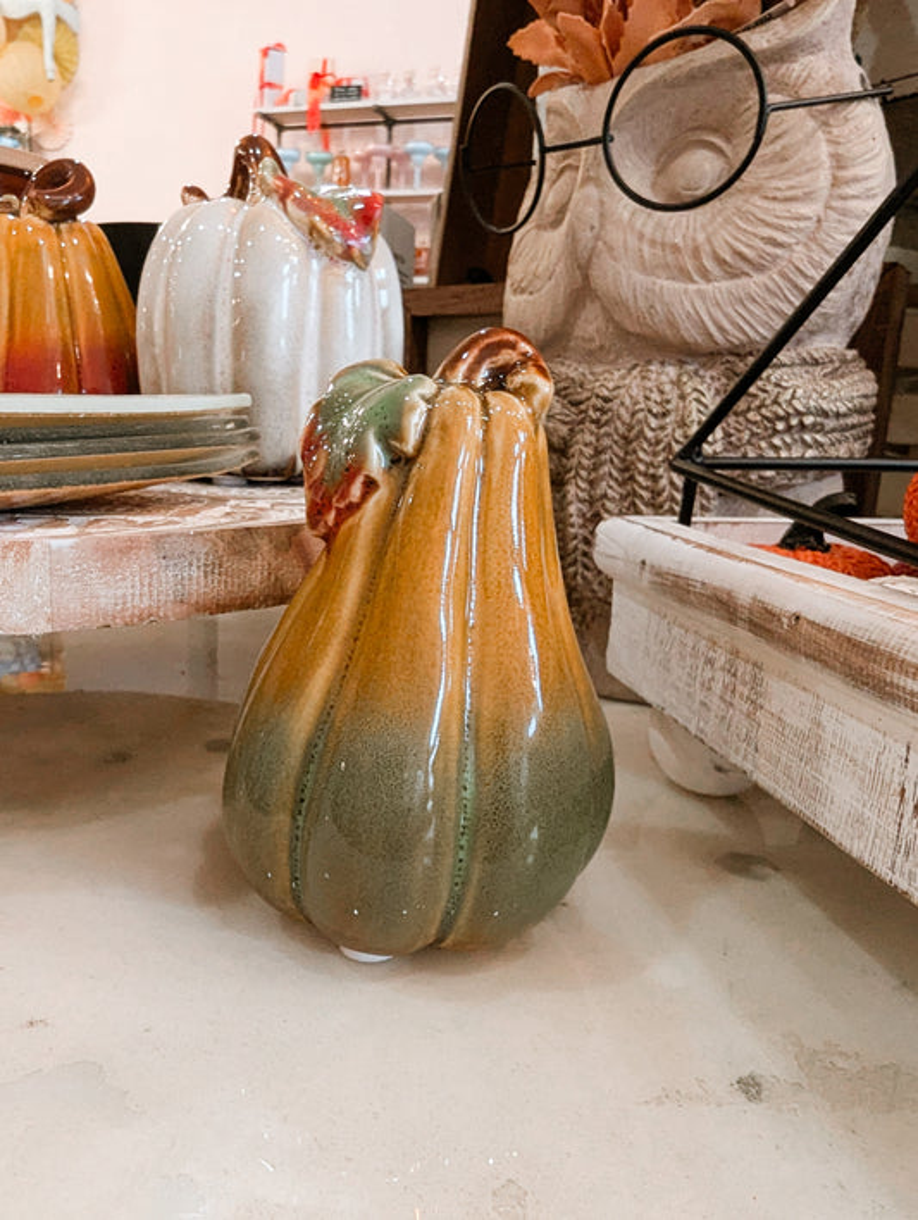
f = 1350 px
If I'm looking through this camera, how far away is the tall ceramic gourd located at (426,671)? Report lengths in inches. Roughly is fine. About 14 in from the camera.
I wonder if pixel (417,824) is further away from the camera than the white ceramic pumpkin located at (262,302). Nope.
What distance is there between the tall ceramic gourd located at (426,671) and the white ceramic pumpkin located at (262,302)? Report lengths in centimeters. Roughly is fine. Close to 21 cm.
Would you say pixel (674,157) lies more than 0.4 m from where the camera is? Yep.
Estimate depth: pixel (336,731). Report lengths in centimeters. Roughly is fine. I'd say 36 cm.
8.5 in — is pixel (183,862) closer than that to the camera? Nope.
